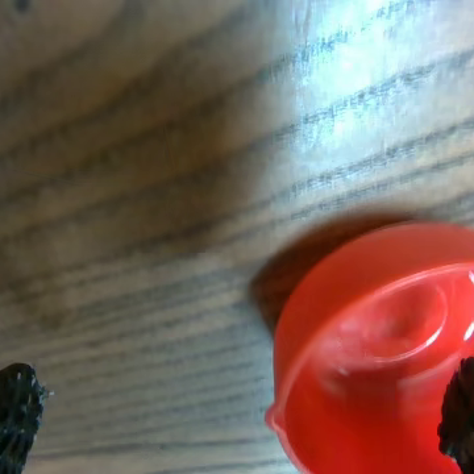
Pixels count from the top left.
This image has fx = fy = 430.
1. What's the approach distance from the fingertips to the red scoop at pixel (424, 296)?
21 millimeters
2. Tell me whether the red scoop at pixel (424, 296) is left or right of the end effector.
Right
